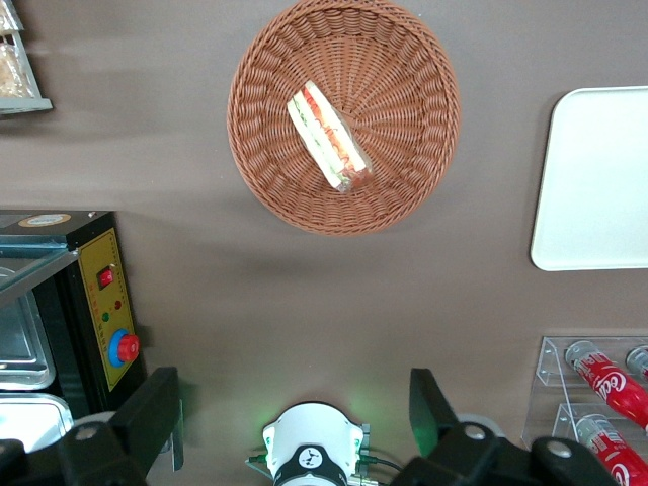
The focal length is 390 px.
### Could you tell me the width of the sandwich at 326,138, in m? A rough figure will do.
about 0.05 m

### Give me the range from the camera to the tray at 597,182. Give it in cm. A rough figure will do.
about 57 cm

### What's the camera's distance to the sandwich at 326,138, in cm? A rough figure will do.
about 46 cm

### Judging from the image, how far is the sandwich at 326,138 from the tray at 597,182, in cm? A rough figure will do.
about 41 cm

